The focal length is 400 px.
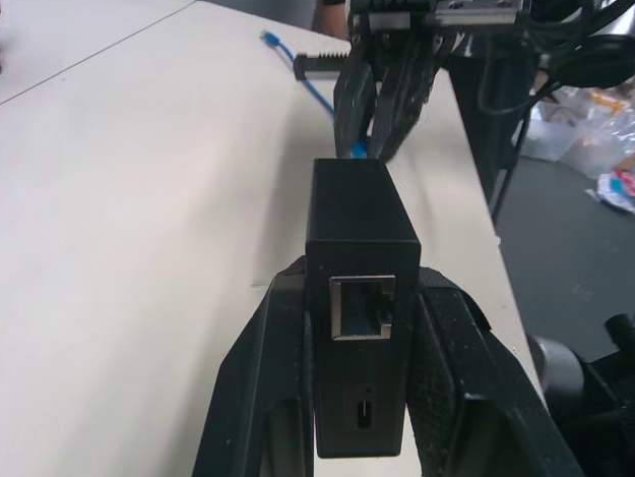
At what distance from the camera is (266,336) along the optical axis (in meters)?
0.07

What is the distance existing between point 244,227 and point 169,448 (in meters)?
0.13

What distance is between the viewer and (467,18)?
0.589 ft

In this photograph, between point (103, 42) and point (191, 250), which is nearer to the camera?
point (191, 250)

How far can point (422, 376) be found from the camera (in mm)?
71

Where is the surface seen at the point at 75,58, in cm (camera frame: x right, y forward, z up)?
(-21.5, 35.3, 16.0)

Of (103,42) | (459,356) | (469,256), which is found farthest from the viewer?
(103,42)

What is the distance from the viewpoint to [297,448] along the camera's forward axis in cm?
6.1

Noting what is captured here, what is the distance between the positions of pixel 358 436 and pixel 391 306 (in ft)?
0.11

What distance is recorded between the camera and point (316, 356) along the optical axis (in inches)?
3.04

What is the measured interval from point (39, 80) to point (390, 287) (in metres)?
0.36

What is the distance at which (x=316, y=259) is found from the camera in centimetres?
7.2

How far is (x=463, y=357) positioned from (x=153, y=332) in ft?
0.52

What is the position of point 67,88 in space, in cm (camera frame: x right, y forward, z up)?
(-19.8, 31.5, 11.9)

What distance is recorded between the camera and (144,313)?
188 mm

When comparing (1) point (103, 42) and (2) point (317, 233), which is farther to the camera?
(1) point (103, 42)

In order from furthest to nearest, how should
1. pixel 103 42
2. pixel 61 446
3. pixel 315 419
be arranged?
1. pixel 103 42
2. pixel 61 446
3. pixel 315 419

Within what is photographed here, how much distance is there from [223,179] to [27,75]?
19.3cm

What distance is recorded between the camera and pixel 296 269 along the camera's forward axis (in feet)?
0.30

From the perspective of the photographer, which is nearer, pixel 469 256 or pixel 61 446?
pixel 61 446

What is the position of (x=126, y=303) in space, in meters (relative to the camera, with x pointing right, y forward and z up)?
(-0.091, 0.190, -0.031)

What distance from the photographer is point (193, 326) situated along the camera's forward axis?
0.19 m
